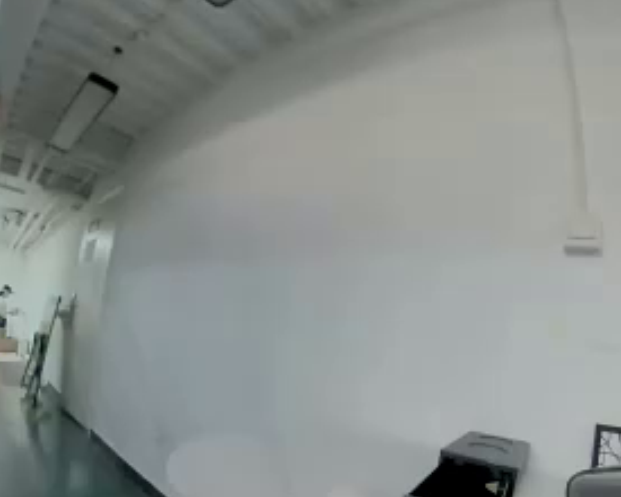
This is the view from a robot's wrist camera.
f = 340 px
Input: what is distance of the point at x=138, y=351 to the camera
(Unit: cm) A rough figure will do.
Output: The camera is 185 cm from the point at x=138, y=351.
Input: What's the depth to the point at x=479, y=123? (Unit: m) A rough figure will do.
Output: It's about 0.98 m away.
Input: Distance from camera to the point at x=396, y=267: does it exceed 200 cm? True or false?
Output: False
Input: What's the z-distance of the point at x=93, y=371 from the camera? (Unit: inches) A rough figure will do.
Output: 90 in, roughly.
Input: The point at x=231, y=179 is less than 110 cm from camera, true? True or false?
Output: False
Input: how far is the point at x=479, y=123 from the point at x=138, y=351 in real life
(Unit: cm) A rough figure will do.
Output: Somewhere around 198 cm.
